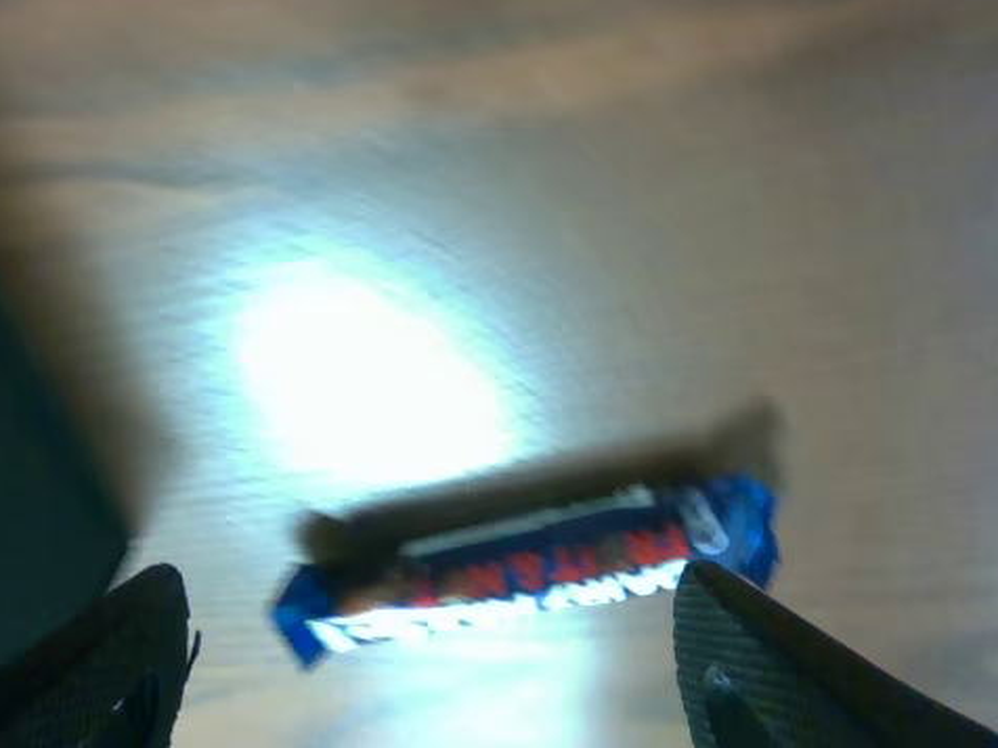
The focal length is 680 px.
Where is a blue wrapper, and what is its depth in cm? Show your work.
Position in the image: (592, 552)
Opposite edges: (275, 611), (770, 522)
Apparent size = sqrt((770 - 275)**2 + (611 - 522)**2) = 503 px
Real size ~ 13.9 cm
Distance = focal length * real size / apparent size = 680 * 13.9 / 503 = 18.8 cm
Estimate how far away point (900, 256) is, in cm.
15.0
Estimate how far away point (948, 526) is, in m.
0.190
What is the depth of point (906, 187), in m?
0.142
